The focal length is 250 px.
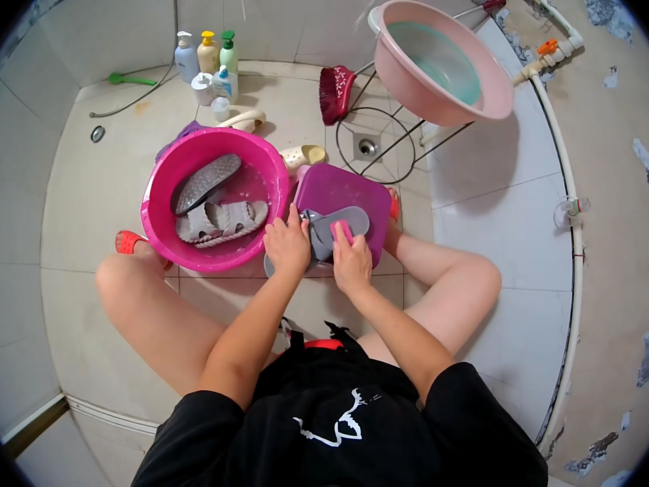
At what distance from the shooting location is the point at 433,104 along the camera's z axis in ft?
1.30

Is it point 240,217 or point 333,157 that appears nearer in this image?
point 240,217

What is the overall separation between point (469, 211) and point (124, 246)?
1215 mm

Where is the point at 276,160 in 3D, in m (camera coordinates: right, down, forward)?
(-0.130, -0.223, 0.632)

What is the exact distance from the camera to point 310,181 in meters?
0.59

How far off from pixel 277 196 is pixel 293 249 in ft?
0.75

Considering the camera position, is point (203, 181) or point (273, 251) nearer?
point (273, 251)

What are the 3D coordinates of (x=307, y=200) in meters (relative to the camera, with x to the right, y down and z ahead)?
(-0.041, -0.102, 0.578)

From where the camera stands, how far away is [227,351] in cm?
32.3

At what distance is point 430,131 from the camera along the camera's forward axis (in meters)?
1.00

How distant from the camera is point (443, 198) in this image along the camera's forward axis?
0.94 m

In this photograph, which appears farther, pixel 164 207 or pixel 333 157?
pixel 333 157

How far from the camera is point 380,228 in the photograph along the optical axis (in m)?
0.61

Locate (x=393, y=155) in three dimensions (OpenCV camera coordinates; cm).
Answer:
(29.2, -37.4, 98.0)

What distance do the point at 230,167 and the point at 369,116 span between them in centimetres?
63.4

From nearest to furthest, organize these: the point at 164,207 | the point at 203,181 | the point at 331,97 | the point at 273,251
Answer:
1. the point at 273,251
2. the point at 164,207
3. the point at 203,181
4. the point at 331,97

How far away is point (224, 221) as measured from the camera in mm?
678

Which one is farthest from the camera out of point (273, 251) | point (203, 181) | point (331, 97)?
point (331, 97)

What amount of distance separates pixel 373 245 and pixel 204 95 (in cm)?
80.7

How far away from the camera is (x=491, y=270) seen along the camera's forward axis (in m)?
0.46

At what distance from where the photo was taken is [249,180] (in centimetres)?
73.9

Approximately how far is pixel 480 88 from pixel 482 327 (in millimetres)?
745

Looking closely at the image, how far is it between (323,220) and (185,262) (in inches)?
14.30
